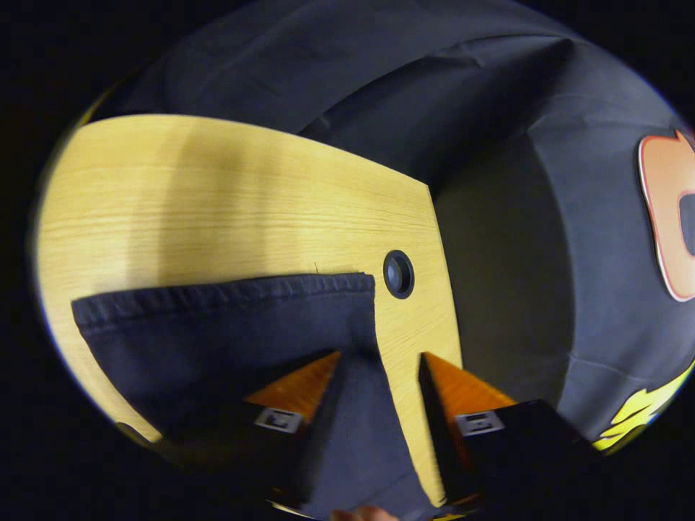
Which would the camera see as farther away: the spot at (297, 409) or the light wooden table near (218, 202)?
The light wooden table near (218, 202)
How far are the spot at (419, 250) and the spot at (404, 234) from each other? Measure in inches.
1.3 inches
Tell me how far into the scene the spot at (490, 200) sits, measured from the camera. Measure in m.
0.230 meters
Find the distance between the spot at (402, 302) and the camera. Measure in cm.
21.7 centimeters
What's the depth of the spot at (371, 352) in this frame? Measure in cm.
16.7 centimeters
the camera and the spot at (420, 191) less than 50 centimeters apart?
Yes
